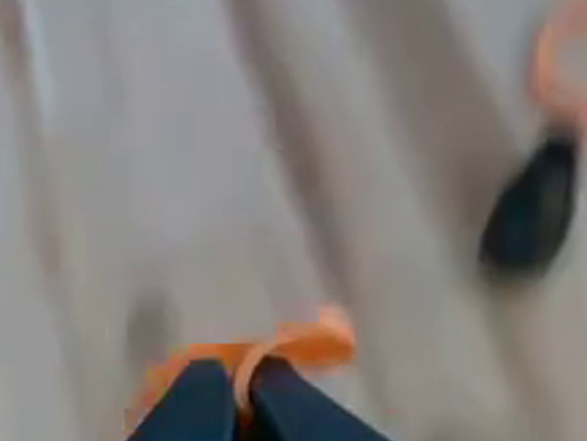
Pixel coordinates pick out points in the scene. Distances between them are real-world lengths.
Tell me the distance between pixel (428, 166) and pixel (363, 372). 3.4 inches.
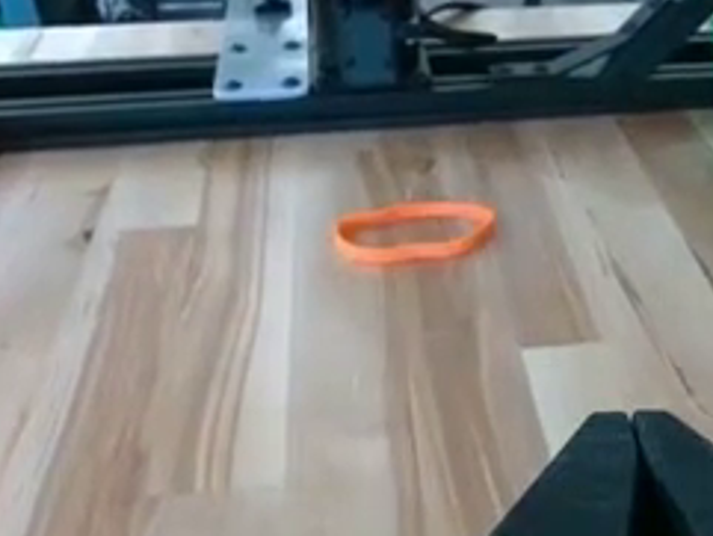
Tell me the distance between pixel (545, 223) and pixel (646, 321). 3.3 inches.
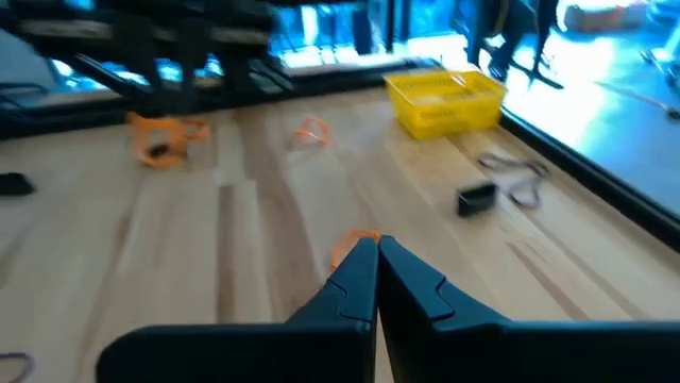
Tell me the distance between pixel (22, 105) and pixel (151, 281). 19.1 inches.
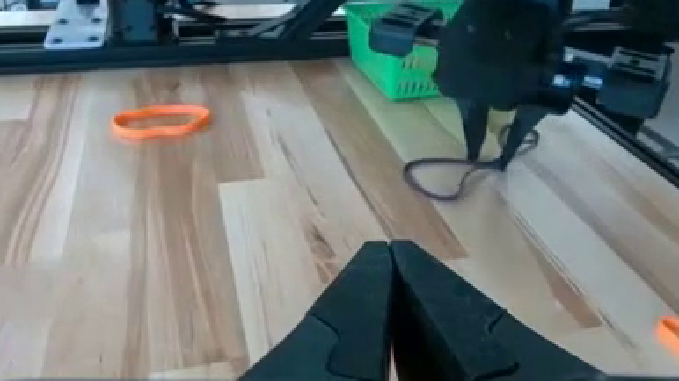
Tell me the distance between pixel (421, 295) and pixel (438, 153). 13.7 inches.
